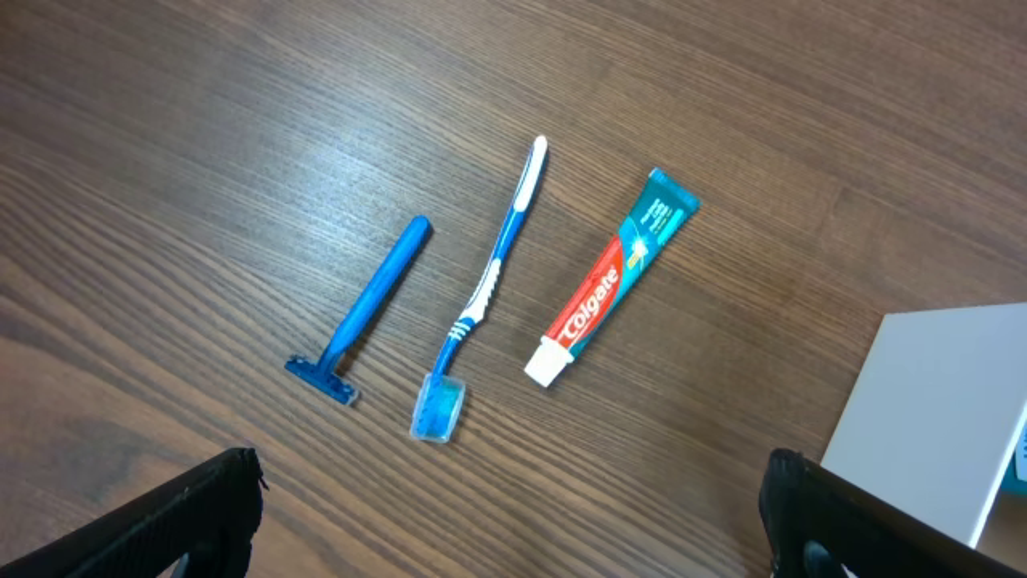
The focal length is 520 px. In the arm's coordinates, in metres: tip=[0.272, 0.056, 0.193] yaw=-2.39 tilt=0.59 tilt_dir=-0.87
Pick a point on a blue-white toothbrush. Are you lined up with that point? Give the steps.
Blue-white toothbrush: at (440, 398)
Going straight down, the gripper lands at: (498, 398)
Gap right in the image ≈ -0.032 m
Gap up in the image ≈ 0.001 m
Image right, in the arm's axes = (cos(yaw), sin(yaw)) = (cos(-2.39), sin(-2.39)) = (-0.731, -0.683)
Image up, in the arm's axes = (-sin(yaw), cos(yaw)) = (0.683, -0.731)
Move = gap right · image right + gap up · image up = -0.032 · (-0.731, -0.683) + 0.001 · (0.683, -0.731) = (0.024, 0.021) m
New position = tip + move = (0.272, 0.056) + (0.024, 0.021) = (0.296, 0.077) m
Length of the move = √(0.024² + 0.021²) = 0.032 m
Lined up (within 0.02 m)? 0.032 ≥ 0.02, so no
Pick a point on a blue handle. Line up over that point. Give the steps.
Blue handle: at (411, 240)
Going straight down, the gripper lands at: (498, 398)
Gap right in the image ≈ -0.051 m
Gap up in the image ≈ 0.089 m
Image right, in the arm's axes = (cos(yaw), sin(yaw)) = (cos(-2.39), sin(-2.39)) = (-0.731, -0.683)
Image up, in the arm's axes = (-sin(yaw), cos(yaw)) = (0.683, -0.731)
Move = gap right · image right + gap up · image up = -0.051 · (-0.731, -0.683) + 0.089 · (0.683, -0.731) = (0.098, -0.030) m
New position = tip + move = (0.272, 0.056) + (0.098, -0.030) = (0.370, 0.026) m
Length of the move = √(0.098² + (-0.030)²) = 0.102 m
Lined up before moving (within 0.02 m)? 0.102 ≥ 0.02, so no
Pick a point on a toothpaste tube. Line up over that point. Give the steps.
Toothpaste tube: at (665, 207)
Going straight down, the gripper lands at: (498, 398)
Gap right in the image ≈ 0.095 m
Gap up in the image ≈ 0.112 m
Image right, in the arm's axes = (cos(yaw), sin(yaw)) = (cos(-2.39), sin(-2.39)) = (-0.731, -0.683)
Image up, in the arm's axes = (-sin(yaw), cos(yaw)) = (0.683, -0.731)
Move = gap right · image right + gap up · image up = 0.095 · (-0.731, -0.683) + 0.112 · (0.683, -0.731) = (0.007, -0.147) m
New position = tip + move = (0.272, 0.056) + (0.007, -0.147) = (0.279, -0.091) m
Length of the move = √(0.007² + (-0.147)²) = 0.147 m
Lined up before moving (within 0.02 m)? 0.147 ≥ 0.02, so no
